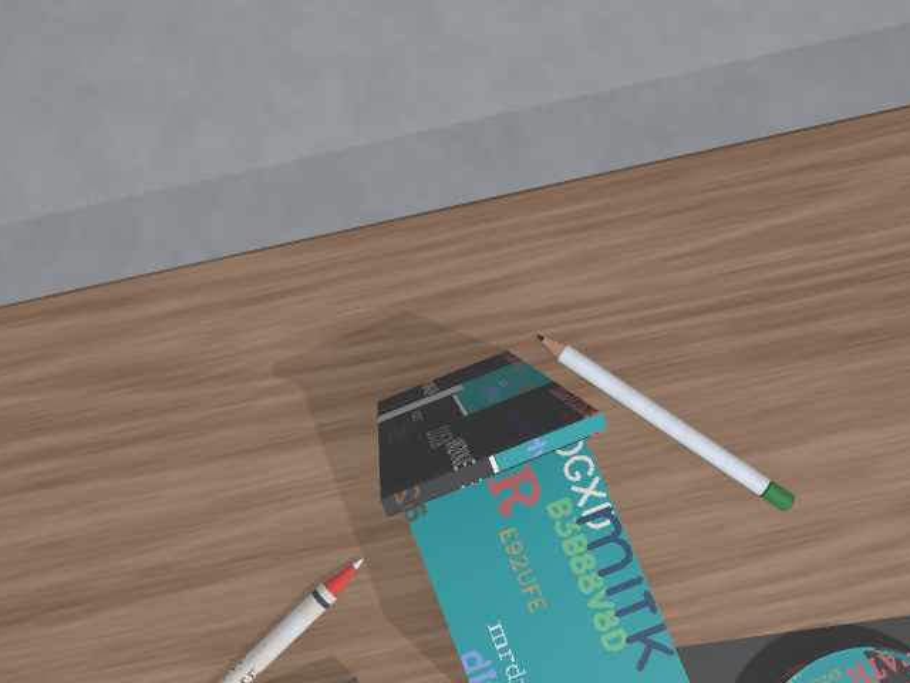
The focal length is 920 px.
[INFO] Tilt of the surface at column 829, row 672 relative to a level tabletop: 0 degrees
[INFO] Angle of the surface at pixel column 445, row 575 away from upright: 90 degrees
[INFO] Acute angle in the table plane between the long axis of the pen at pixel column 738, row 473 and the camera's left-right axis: 35 degrees
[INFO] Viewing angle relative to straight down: 11 degrees
